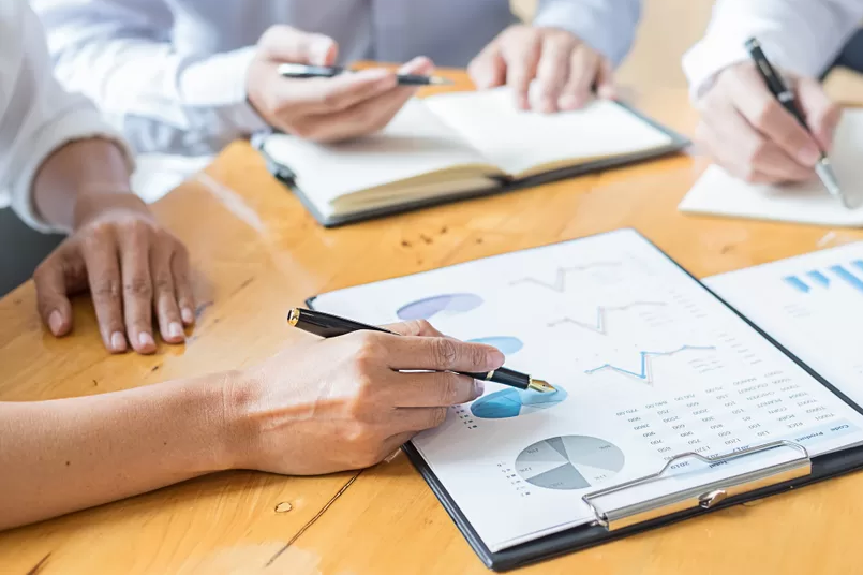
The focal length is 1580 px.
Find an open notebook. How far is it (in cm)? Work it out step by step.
Position in the image: (460, 153)
Edges: (277, 176), (685, 141)
Size in pixels = √((685 − 277)² + (176 − 141)²) = 409 px
Physical size ≈ 29.3 cm
Distance = focal length × physical size / size in pixels = 1580 × 29.3 / 409 = 113.2 cm
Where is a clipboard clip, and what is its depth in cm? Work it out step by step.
Position in the image: (699, 490)
Edges: (592, 512), (808, 456)
Size in pixels = √((808 − 592)² + (512 − 456)²) = 223 px
Physical size ≈ 10.7 cm
Distance = focal length × physical size / size in pixels = 1580 × 10.7 / 223 = 75.8 cm
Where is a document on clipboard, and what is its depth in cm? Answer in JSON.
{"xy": [613, 397], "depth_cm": 82.5}
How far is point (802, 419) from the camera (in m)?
0.803
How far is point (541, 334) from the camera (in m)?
0.887
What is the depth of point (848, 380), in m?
0.841
